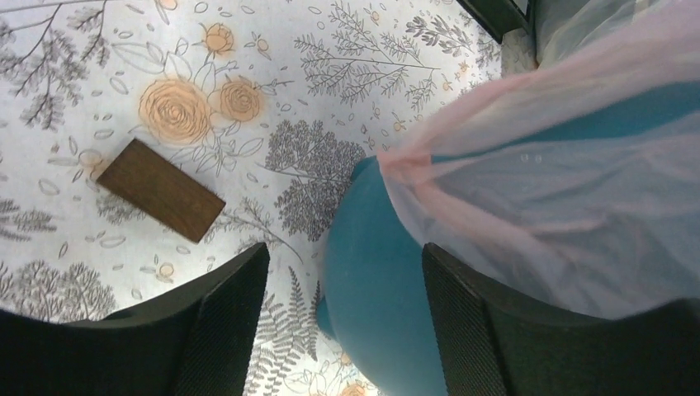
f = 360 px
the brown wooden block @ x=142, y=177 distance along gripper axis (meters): 0.05
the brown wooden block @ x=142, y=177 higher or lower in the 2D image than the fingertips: higher
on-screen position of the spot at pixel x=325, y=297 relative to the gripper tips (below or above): below
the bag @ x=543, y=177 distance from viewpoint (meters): 0.13
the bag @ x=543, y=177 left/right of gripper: right
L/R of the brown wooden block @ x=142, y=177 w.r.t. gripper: left
